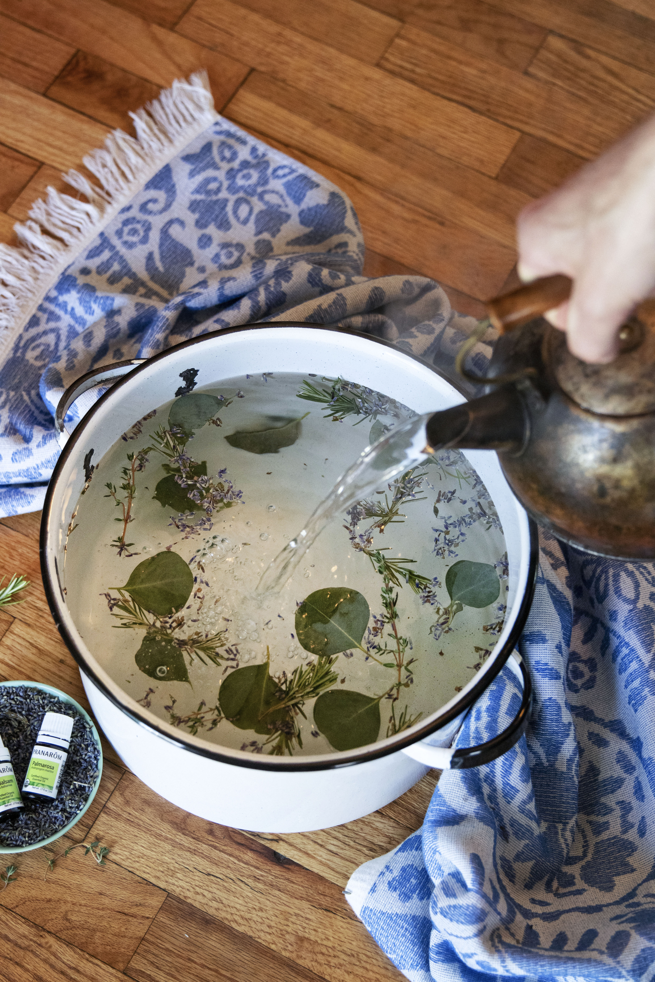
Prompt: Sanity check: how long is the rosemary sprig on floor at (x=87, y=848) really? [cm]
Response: 4.4 cm

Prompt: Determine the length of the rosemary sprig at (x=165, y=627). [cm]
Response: 9.5 cm

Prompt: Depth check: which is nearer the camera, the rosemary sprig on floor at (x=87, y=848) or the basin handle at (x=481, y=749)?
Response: the basin handle

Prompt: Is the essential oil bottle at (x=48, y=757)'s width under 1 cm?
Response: no

